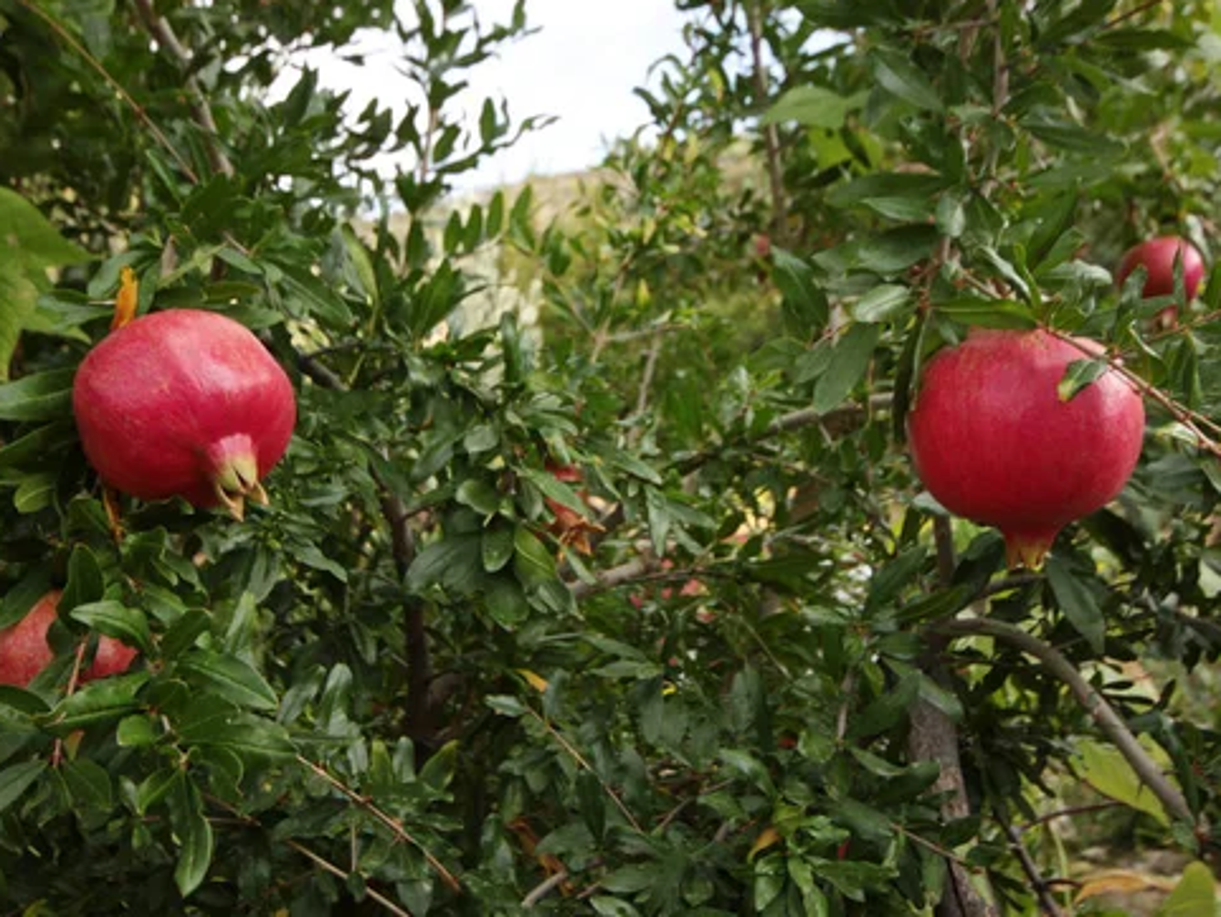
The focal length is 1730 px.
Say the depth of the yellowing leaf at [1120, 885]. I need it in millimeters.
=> 976mm
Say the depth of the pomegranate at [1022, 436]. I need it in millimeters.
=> 619mm
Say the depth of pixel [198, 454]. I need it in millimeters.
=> 598mm
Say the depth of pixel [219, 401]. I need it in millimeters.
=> 596mm
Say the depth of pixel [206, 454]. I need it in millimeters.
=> 598mm
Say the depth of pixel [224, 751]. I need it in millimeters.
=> 570mm
